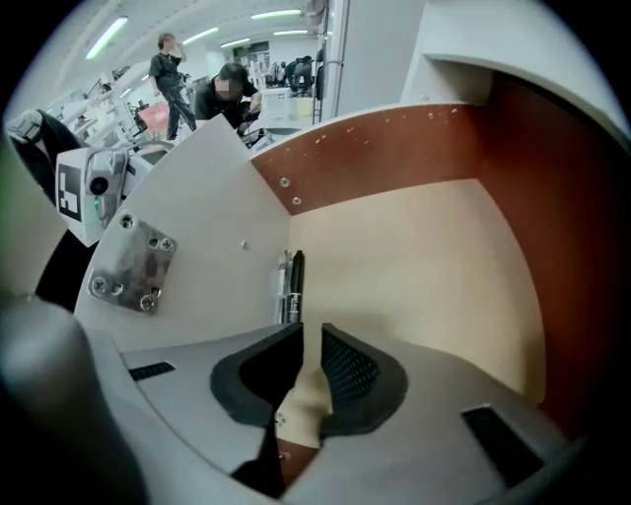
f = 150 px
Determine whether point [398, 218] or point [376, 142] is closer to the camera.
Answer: point [376, 142]
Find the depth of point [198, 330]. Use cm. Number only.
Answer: 7
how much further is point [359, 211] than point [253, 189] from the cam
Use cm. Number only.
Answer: 3
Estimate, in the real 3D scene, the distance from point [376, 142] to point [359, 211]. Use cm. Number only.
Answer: 8
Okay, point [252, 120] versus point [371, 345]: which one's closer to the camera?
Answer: point [371, 345]
